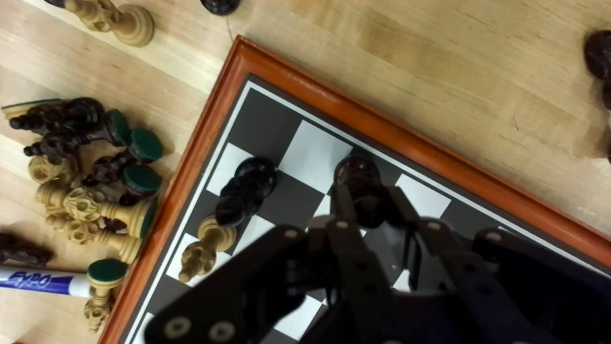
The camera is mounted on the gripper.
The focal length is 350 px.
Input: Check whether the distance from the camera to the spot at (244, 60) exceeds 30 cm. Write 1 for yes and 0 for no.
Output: 0
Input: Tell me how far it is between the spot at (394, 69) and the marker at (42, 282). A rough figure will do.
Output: 32 cm
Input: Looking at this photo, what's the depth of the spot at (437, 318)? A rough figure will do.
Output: Around 9 cm.
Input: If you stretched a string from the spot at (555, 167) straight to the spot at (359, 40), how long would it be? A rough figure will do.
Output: Roughly 17 cm in a straight line.
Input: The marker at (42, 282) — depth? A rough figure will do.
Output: That's 28 cm.
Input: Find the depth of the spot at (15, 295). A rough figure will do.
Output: Roughly 31 cm.
